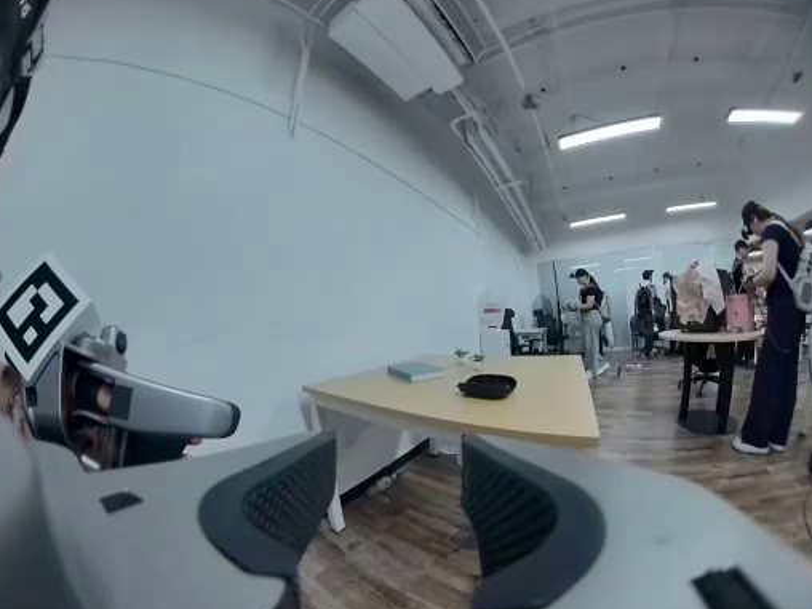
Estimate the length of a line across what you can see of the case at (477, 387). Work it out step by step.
Actual span: about 17.1 cm
Edges: (457, 387), (515, 387)
Span in the image = 515 - 457 = 58 px
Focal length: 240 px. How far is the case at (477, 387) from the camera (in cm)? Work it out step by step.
Depth = focal length * actual span / span in the image = 240 * 17.1 / 58 = 70.8 cm
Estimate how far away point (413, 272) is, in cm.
185.1
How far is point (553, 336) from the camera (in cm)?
470.0
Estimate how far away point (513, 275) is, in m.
4.521
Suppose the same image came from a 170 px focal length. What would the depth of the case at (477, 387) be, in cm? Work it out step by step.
Depth = focal length * actual span / span in the image = 170 * 17.1 / 58 = 50.1 cm
